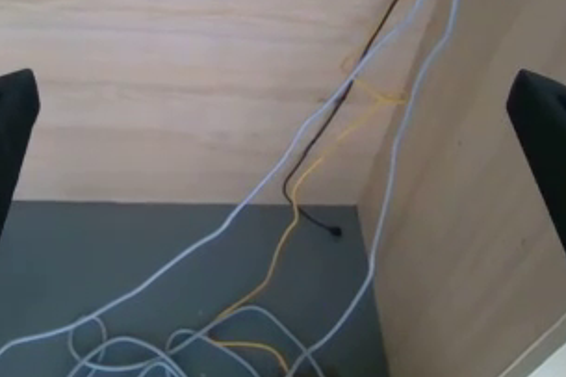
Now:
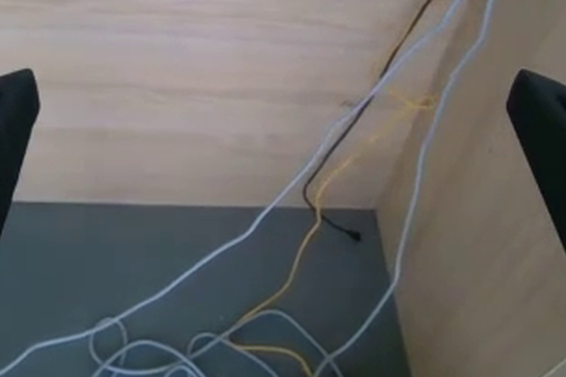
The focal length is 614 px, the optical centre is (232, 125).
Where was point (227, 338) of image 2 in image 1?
[205, 335]
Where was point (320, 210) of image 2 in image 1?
[297, 206]
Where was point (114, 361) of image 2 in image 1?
[92, 357]
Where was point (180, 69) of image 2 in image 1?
[155, 66]
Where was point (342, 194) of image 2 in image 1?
[320, 190]
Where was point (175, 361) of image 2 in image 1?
[153, 357]
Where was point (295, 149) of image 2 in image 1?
[274, 145]
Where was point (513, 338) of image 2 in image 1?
[481, 330]
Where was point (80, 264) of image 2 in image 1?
[60, 262]
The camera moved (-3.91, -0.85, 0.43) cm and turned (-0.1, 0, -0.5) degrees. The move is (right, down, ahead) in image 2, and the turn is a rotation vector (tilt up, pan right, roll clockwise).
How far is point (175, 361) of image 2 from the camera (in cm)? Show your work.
Same point in image 1: (153, 357)
Lens distortion: small
Without the rotation = (153, 357) rotated by (0.1, 0, 0.5) degrees = (151, 355)
Disparity in x = 151 - 175 = -24 px
Pixels from centre = 151 - 232 = -81 px
Depth = (focal length * move right - pixels from centre * move ahead) / disparity = (614 * (-3.91) - (-81) * 0.43) / (-24) = (-2400.74 - (-34.83)) / (-24) = -2365.91 / (-24) = 98.6 cm
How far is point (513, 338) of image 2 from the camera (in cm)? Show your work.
Same point in image 1: (481, 330)
Lens distortion: small
Without the rotation = (481, 330) rotated by (0.1, 0, 0.5) degrees = (479, 331)
Disparity in x = 479 - 513 = -34 px
Pixels from centre = 479 - 232 = 247 px
Depth = (focal length * move right - pixels from centre * move ahead) / disparity = (614 * (-3.91) - 247 * 0.43) / (-34) = (-2400.74 - 106.21) / (-34) = -2506.95 / (-34) = 73.7 cm
